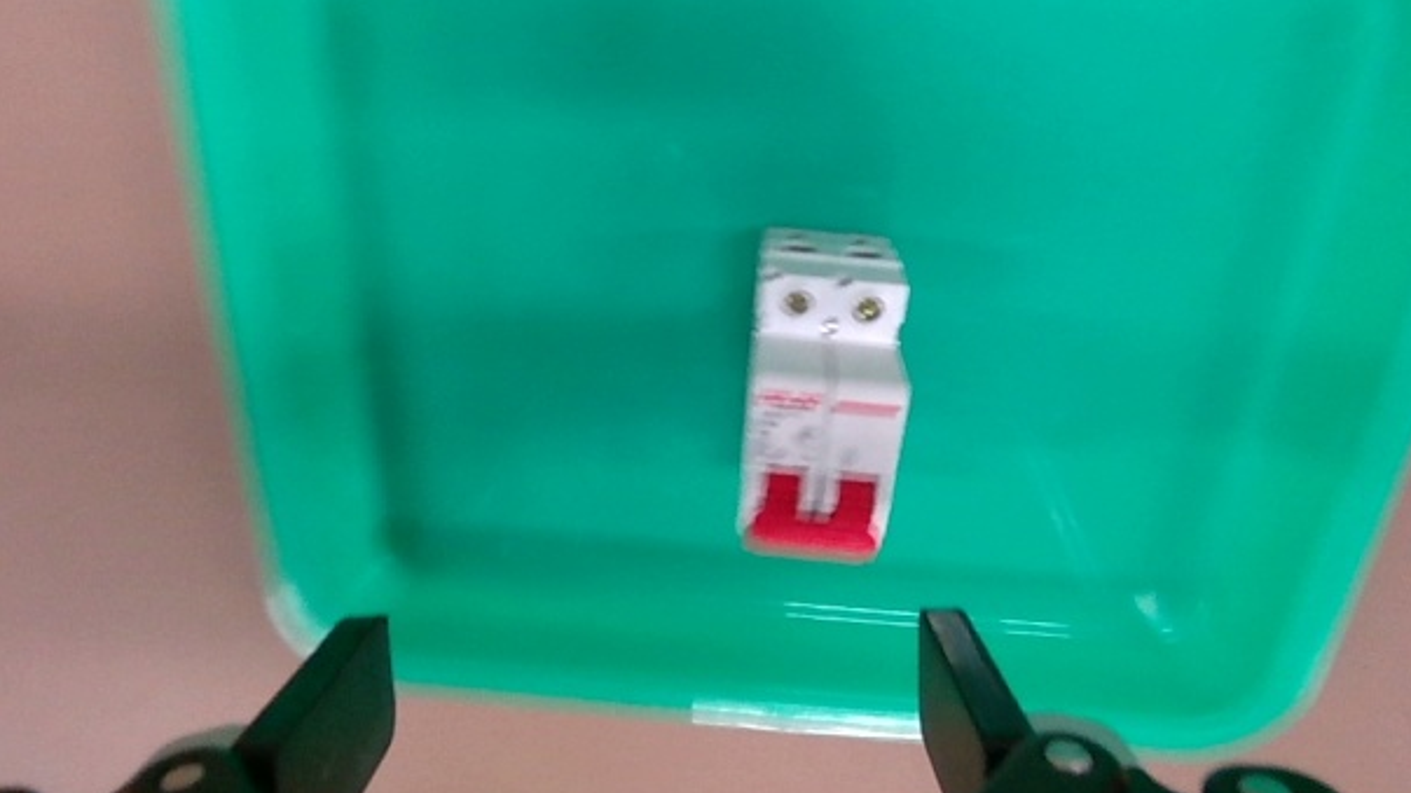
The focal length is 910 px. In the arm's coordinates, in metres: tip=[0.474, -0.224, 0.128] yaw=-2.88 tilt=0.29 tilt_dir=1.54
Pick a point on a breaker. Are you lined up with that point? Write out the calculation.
Breaker: at (827, 394)
Spot straight below the gripper: (709, 333)
Gap right in the picture ≈ 0.033 m
Gap up in the picture ≈ 0.014 m (measured parallel to the ground, though from here the point appears below the landing spot)
Picture right, in the arm's axes = (cos(yaw), sin(yaw)) = (cos(-2.88), sin(-2.88)) = (-0.966, -0.259)
Picture up, in the arm's axes = (-sin(yaw), cos(yaw)) = (0.259, -0.966)
Move = gap right × picture right + gap up × picture up = 0.033 × (-0.966, -0.259) + 0.014 × (0.259, -0.966) = (-0.028, -0.022) m
Target = tip + move = (0.474, -0.224) + (-0.028, -0.022) = (0.446, -0.246) m
Length of the move = √((-0.028)² + (-0.022)²) = 0.036 m
Lined up (within 0.02 m)? 0.036 ≥ 0.02, so no
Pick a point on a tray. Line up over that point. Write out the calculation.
Tray: at (429, 202)
Spot straight below the gripper: (709, 333)
Gap right in the picture ≈ -0.083 m
Gap up in the picture ≈ 0.041 m
Picture right, in the arm's axes = (cos(yaw), sin(yaw)) = (cos(-2.88), sin(-2.88)) = (-0.966, -0.259)
Picture up, in the arm's axes = (-sin(yaw), cos(yaw)) = (0.259, -0.966)
Move = gap right × picture right + gap up × picture up = -0.083 × (-0.966, -0.259) + 0.041 × (0.259, -0.966) = (0.091, -0.018) m
Target = tip + move = (0.474, -0.224) + (0.091, -0.018) = (0.565, -0.242) m
Length of the move = √(0.091² + (-0.018)²) = 0.093 m
Already lined up (within 0.02 m)? 0.093 ≥ 0.02, so no
